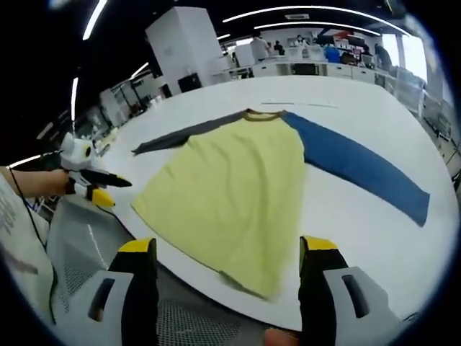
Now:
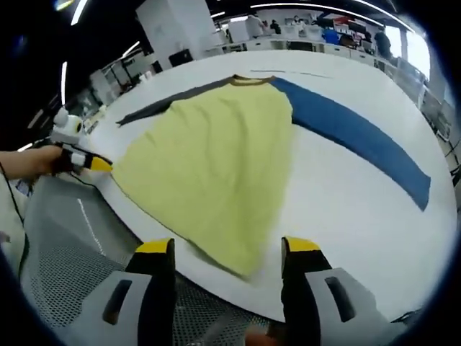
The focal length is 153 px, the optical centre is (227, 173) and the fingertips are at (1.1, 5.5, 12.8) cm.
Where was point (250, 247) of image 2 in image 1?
[271, 272]
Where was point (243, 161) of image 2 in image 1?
[262, 201]
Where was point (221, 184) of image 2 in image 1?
[242, 222]
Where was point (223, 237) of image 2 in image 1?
[249, 268]
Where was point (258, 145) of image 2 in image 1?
[274, 183]
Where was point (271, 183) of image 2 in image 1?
[287, 220]
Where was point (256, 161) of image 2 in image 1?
[272, 199]
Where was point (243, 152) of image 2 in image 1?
[260, 191]
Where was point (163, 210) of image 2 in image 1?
[189, 243]
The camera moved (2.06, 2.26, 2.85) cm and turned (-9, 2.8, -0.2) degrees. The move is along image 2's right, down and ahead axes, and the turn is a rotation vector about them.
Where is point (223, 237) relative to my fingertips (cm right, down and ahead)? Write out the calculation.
In image 1: (249, 268)
Lens distortion: too large to triangulate
Depth by eye ≈ 13.8 cm
Right of the camera ≈ -0.4 cm
Down from the camera ≈ 6.2 cm
Offset = (right, down, depth) - fingertips = (-0.4, 6.2, 13.8) - (1.1, 5.5, 12.8) = (-1.5, 0.7, 1.0) cm
Between the fingers? maybe
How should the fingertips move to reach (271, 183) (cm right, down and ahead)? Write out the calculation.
In image 1: (287, 220)
Lens distortion: too large to triangulate
Depth by eye ≈ 16.1 cm
Right of the camera = (x - centre x) · depth / focal length = (271 - 227) · 16.1 / 153 = 4.6 cm
Down from the camera = (y - centre y) · depth / focal length = (183 - 173) · 16.1 / 153 = 1.1 cm
Offset = (right, down, depth) - fingertips = (4.6, 1.1, 16.1) - (1.1, 5.5, 12.8) = (3.5, -4.4, 3.3) cm
Between the fingers? no
